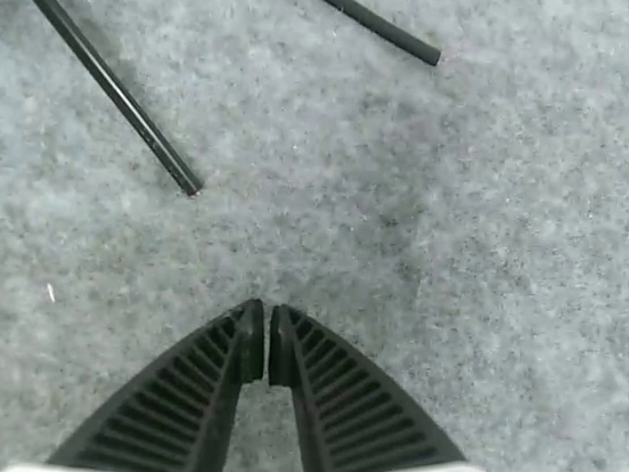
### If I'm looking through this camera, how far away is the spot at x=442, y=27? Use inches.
Approximately 7 inches.

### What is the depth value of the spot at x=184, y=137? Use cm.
Approximately 15 centimetres.

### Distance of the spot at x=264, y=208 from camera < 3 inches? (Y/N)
N.

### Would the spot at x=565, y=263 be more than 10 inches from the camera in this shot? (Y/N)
N.

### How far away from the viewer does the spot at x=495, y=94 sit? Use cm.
Approximately 18 centimetres.

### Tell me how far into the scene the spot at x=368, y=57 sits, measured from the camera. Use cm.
Approximately 17 centimetres.

